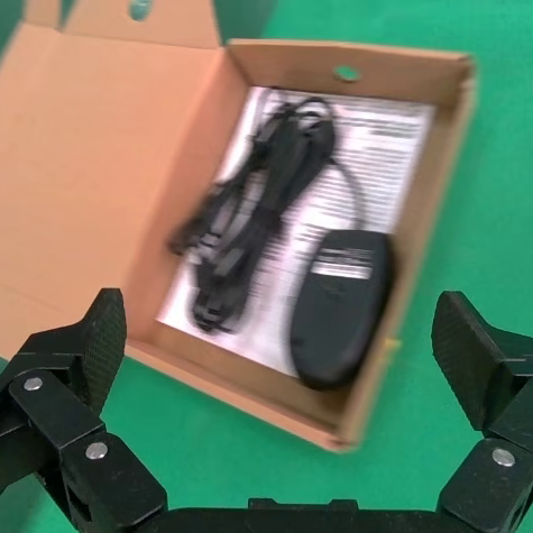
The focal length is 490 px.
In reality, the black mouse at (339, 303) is 5.2 cm wide.
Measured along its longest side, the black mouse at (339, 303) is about 9.9 cm.
